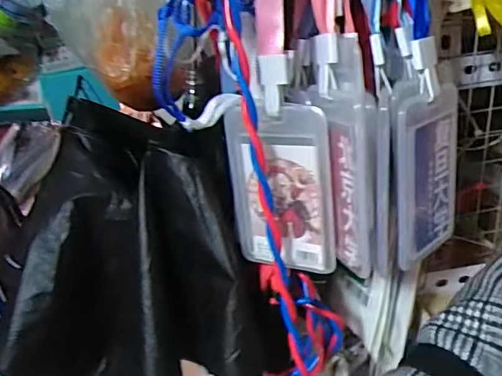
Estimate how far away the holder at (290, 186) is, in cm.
31.6
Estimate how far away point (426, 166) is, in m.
0.311
